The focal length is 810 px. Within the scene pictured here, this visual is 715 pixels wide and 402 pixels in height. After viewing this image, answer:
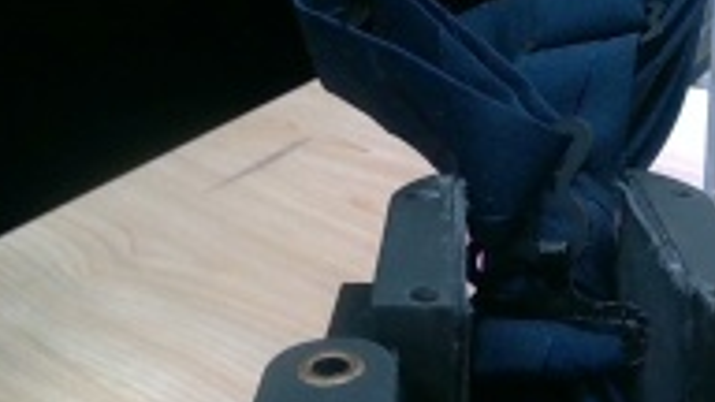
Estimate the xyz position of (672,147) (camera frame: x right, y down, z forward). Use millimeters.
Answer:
(201, -35, 496)

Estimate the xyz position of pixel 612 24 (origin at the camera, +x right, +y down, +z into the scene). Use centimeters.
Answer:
(3.5, -2.4, 10.8)

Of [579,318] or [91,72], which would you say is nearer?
[579,318]

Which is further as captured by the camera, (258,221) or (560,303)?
(258,221)

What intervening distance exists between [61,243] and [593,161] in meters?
0.453

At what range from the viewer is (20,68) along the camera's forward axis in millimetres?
1075

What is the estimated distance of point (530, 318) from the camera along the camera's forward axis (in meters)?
0.096

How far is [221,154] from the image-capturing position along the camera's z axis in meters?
0.584

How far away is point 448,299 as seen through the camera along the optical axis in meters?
0.075

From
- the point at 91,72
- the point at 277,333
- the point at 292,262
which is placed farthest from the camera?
the point at 91,72

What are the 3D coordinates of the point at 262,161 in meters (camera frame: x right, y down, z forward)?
(-0.062, -0.026, 0.563)

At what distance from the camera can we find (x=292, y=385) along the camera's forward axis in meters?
0.069

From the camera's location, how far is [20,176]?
1.107 metres

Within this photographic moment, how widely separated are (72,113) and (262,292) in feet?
2.607

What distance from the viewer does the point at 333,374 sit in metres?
0.071

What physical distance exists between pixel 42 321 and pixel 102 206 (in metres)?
0.116

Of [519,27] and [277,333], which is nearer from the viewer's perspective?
[519,27]

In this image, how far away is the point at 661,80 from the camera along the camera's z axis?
0.114 metres

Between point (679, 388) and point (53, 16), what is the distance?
3.690ft

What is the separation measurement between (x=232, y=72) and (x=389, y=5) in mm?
1231

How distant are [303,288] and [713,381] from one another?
14.26 inches

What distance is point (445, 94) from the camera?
0.107 m

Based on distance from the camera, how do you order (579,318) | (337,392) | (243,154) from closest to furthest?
(337,392) < (579,318) < (243,154)
